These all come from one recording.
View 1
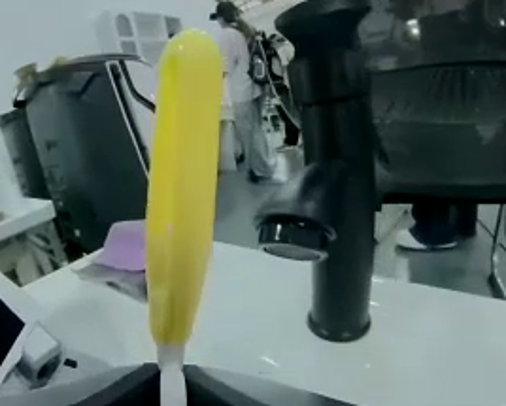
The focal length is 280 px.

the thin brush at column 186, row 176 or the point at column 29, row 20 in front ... The thin brush at column 186, row 176
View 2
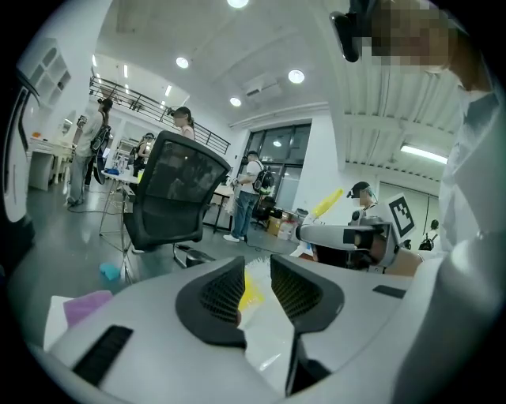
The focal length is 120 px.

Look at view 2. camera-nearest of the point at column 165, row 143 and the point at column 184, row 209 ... The point at column 165, row 143
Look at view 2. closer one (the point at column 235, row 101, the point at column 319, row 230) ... The point at column 319, row 230
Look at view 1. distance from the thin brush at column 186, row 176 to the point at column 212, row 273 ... 22 centimeters
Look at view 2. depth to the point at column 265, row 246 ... 226 centimeters
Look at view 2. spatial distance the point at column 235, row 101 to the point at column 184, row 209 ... 612 centimeters
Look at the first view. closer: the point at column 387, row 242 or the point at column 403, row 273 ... The point at column 403, row 273
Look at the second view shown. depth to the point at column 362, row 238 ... 12 centimeters
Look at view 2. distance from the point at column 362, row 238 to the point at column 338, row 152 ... 314 centimeters
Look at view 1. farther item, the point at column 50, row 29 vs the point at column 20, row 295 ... The point at column 50, row 29
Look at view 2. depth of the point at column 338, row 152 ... 239 centimeters
